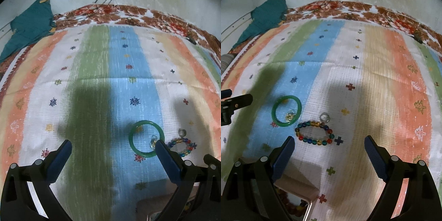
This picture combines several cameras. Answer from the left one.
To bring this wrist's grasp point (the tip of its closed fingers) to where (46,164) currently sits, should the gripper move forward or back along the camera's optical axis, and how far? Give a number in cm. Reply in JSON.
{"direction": "back", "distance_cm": 6.6}

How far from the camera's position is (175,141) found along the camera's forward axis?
0.186 metres

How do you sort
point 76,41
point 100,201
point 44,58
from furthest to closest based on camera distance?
point 76,41, point 44,58, point 100,201

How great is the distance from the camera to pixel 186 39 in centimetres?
41.9

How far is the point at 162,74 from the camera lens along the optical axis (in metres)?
0.261

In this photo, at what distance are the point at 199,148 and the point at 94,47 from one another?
43.7cm

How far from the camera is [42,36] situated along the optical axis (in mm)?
387

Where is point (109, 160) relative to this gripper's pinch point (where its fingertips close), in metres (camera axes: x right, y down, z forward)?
(-0.005, 0.053, 0.041)

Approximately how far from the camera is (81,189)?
14.2 centimetres

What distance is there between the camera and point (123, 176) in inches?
6.27

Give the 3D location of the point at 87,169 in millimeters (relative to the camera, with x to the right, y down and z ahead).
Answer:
(-41, 105, 162)

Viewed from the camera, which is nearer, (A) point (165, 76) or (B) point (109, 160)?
(B) point (109, 160)

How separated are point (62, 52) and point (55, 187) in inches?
15.68

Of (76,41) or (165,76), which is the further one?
(76,41)

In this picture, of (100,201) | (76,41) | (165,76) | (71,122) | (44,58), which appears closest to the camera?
(100,201)

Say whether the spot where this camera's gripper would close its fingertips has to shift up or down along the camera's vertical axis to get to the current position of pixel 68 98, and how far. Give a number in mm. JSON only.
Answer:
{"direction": "up", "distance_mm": 64}

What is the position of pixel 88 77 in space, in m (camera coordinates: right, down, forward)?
(-0.056, -0.083, 0.252)

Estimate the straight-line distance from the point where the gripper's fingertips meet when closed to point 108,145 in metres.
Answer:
0.061

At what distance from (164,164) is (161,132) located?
127mm

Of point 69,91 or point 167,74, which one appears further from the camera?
point 167,74

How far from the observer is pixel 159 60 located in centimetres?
29.1

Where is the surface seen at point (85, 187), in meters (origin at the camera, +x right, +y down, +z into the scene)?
(-0.047, 0.137, 0.145)

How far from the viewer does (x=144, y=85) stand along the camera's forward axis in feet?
0.794

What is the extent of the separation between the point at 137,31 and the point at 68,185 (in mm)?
602

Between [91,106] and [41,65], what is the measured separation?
25.9 centimetres

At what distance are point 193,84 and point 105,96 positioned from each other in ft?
0.922

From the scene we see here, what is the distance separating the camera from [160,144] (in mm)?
98
